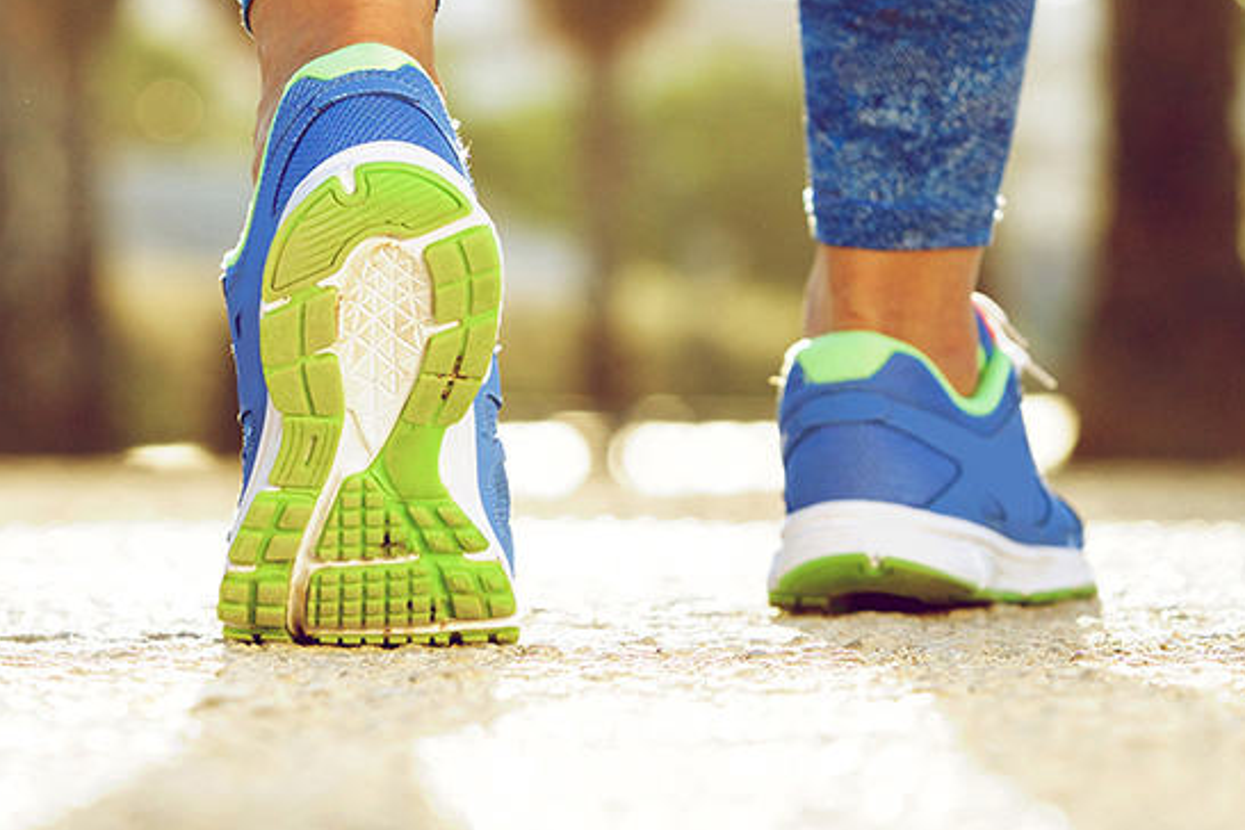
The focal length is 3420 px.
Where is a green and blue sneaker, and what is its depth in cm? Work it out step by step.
Position in the image: (368, 375)
Edges: (359, 46), (372, 644)
Apparent span = sqrt((372 - 359)^2 + (644 - 46)^2) = 598 px
True span ≈ 19.5 cm
Depth = focal length * true span / apparent span = 3420 * 19.5 / 598 = 111.5 cm
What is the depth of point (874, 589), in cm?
125.0
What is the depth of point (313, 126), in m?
1.123
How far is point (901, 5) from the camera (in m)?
1.303
